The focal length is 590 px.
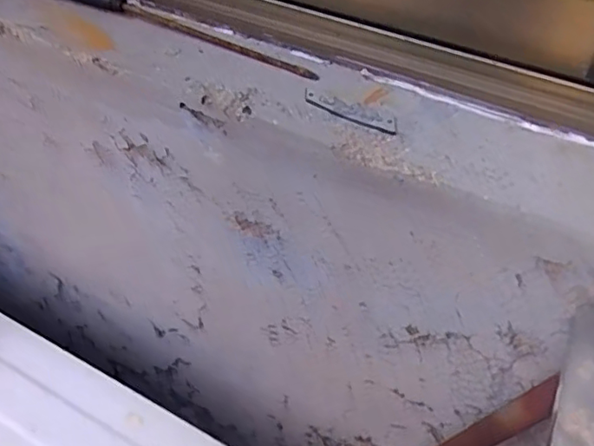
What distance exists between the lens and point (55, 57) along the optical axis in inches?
21.04

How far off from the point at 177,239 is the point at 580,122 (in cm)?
39.5

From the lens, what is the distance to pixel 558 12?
0.448 meters

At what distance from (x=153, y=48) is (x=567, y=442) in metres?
0.450

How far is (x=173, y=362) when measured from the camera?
83.3 cm

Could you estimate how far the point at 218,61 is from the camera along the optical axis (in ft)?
1.673

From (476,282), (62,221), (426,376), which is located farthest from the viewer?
(62,221)

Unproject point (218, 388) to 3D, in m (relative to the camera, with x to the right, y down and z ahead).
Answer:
(-0.109, 0.227, 0.823)

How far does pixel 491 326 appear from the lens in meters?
0.486

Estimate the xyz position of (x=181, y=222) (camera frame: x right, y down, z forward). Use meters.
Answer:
(-0.117, -0.001, 0.599)

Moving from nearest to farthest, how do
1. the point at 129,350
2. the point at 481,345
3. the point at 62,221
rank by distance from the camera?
the point at 481,345
the point at 62,221
the point at 129,350

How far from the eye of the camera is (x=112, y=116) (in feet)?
1.784

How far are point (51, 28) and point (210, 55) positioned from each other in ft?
0.547

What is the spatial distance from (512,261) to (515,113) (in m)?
0.123

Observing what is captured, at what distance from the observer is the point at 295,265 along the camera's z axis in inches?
21.91

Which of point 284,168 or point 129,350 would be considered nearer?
point 284,168

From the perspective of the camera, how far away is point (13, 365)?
2.303 ft

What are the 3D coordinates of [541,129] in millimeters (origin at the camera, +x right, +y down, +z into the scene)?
(191, -73, 464)

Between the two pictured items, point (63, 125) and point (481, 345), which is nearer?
point (481, 345)

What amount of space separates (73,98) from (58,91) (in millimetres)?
19

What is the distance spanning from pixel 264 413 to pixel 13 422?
1.010 feet

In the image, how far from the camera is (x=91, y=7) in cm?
57.4

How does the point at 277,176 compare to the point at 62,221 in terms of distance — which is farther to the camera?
the point at 62,221
